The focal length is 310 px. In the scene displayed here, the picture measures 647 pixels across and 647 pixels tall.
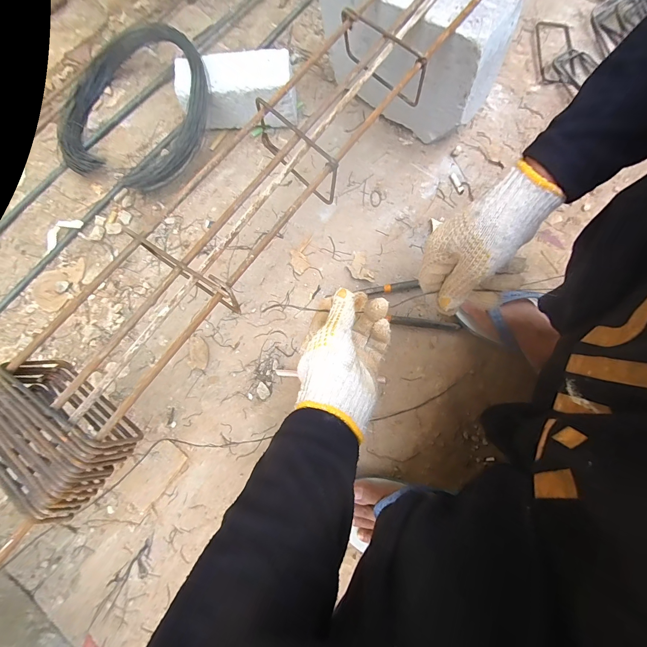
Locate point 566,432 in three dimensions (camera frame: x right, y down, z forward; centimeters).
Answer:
(14.6, 6.5, 18.8)

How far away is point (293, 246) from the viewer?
0.56 meters

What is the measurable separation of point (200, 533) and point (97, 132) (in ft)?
2.41

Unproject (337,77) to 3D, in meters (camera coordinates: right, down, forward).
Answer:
(0.027, -0.476, 0.608)

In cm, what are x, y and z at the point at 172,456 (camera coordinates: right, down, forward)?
(-23.2, 20.5, 48.2)

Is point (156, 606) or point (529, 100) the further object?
point (529, 100)

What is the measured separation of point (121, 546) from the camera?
45.2 centimetres

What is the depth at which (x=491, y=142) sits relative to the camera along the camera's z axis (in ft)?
1.94

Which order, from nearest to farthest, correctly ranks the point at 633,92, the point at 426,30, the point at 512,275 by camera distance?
the point at 633,92 → the point at 512,275 → the point at 426,30

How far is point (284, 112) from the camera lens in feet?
1.90

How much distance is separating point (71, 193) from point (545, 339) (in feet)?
2.74

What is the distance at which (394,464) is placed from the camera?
481 millimetres

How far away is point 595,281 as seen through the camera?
0.23 meters

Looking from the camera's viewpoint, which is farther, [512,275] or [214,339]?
[214,339]

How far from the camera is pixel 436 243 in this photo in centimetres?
29.7

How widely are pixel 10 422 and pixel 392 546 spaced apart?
14.05 inches

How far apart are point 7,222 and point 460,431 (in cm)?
87.4

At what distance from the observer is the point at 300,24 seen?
2.197 feet

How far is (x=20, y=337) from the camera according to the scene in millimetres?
528

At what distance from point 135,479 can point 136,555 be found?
0.10 meters

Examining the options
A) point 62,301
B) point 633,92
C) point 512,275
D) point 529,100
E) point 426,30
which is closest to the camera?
point 633,92

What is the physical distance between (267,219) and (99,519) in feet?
1.79
